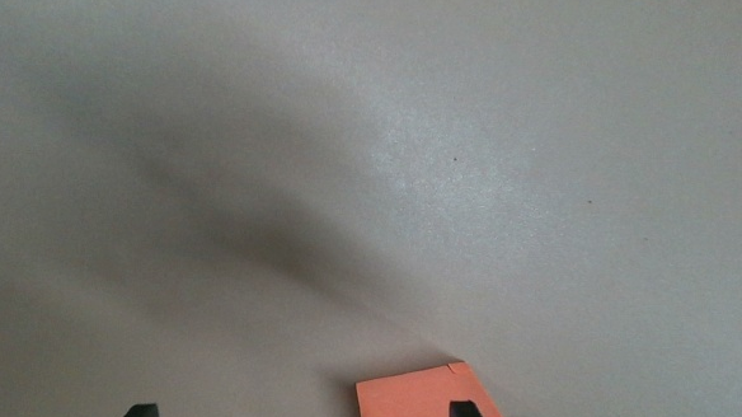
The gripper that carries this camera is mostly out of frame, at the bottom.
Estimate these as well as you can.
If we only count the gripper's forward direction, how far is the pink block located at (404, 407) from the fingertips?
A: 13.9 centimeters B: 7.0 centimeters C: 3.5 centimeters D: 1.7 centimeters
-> B
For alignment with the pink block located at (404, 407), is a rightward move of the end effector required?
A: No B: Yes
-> B
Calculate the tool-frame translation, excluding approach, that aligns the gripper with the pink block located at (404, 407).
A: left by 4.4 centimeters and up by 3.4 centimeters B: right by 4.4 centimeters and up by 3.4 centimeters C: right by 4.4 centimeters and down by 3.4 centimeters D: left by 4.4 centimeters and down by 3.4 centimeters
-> C
